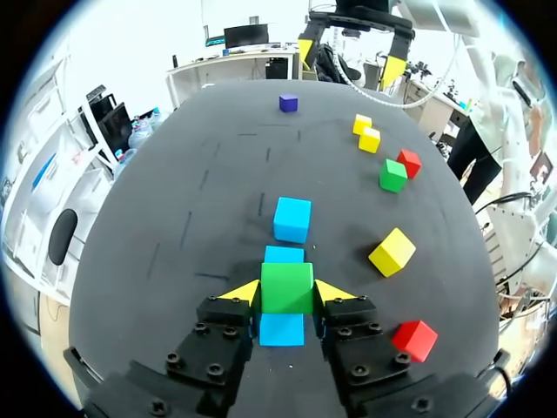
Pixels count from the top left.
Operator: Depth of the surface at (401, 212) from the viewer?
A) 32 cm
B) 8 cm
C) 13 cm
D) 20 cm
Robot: D
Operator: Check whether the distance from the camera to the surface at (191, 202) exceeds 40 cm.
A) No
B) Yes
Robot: A
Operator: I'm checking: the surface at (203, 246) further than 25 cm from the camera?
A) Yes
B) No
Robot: B
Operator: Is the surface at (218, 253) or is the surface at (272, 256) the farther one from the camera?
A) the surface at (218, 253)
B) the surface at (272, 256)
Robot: A
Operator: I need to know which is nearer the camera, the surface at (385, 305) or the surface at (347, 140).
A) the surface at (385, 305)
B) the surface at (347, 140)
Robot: A
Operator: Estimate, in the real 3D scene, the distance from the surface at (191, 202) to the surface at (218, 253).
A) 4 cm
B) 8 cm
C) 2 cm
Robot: B
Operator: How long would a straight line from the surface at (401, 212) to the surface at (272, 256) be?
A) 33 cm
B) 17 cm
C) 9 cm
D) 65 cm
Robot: B
